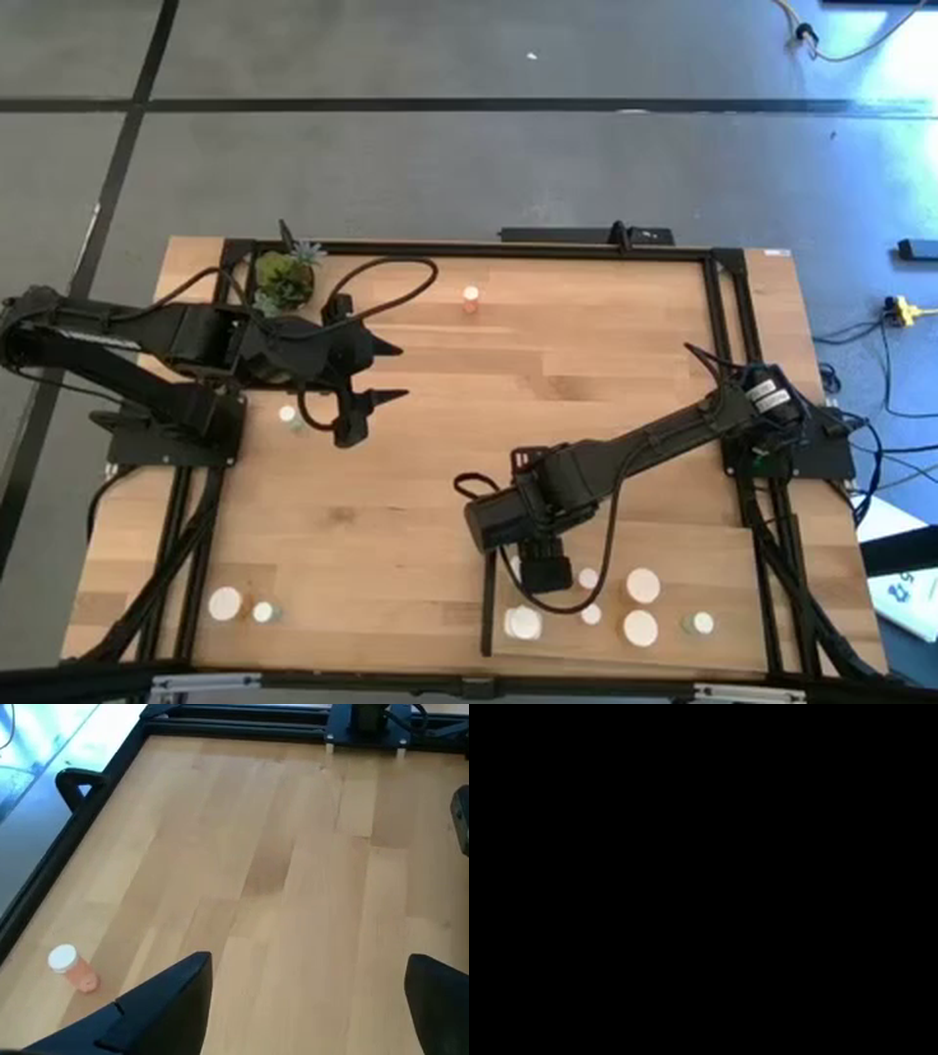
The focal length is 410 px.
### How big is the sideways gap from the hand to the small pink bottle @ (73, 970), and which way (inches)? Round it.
8 to the left

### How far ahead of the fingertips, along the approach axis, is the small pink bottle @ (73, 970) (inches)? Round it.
10

